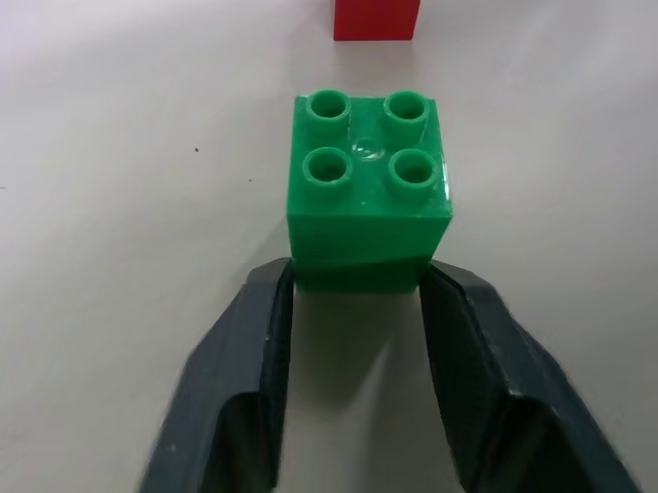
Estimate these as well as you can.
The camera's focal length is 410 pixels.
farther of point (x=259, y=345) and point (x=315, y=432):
point (x=315, y=432)
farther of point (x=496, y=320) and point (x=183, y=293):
point (x=183, y=293)
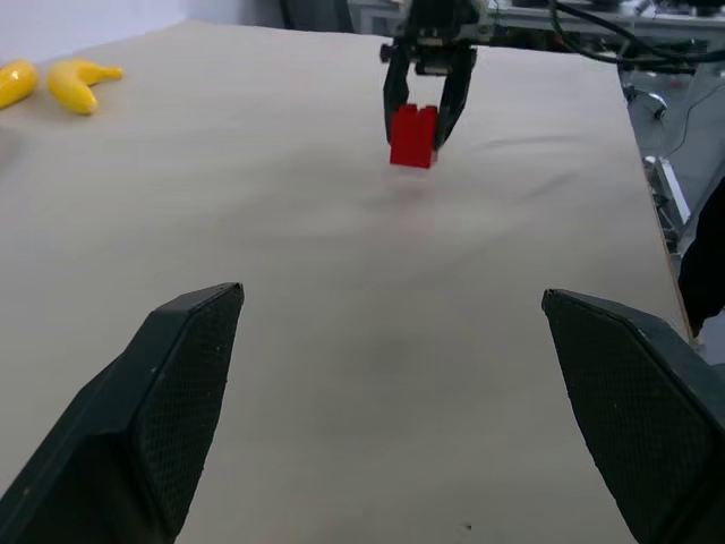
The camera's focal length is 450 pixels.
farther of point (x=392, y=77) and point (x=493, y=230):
point (x=392, y=77)
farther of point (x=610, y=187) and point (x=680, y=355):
point (x=610, y=187)
